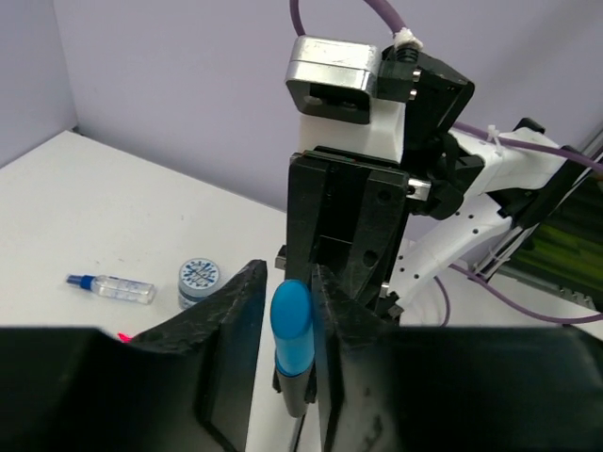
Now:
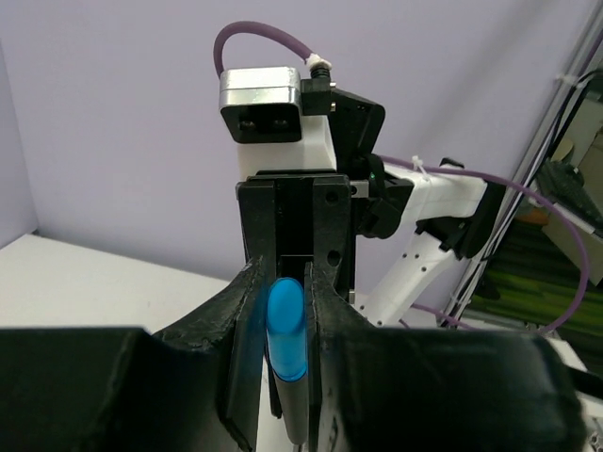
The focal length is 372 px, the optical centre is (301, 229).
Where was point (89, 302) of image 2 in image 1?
[125, 210]
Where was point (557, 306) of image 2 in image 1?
[590, 265]
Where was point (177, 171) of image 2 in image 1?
[219, 82]
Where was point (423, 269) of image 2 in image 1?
[474, 231]
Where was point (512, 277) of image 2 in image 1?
[551, 229]
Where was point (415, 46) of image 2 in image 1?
out of view
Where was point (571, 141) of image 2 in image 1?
out of view
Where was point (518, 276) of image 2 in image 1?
[558, 229]
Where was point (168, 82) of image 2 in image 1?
out of view
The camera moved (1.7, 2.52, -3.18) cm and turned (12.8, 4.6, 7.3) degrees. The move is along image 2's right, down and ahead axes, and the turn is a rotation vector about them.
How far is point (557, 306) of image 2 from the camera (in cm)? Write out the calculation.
In image 1: (590, 265)
Lens distortion: small
Without the rotation = (590, 265) rotated by (-12.8, -4.6, -7.3) degrees = (561, 312)
Parallax in y = 312 − 306 = 6 px, too small to triangulate
Estimated depth ≈ 243.8 cm
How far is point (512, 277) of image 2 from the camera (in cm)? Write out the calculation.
In image 1: (551, 229)
Lens distortion: small
Without the rotation = (551, 229) rotated by (-12.8, -4.6, -7.3) degrees = (516, 282)
Parallax in y = 282 − 277 = 5 px, too small to triangulate
Estimated depth ≈ 265.8 cm
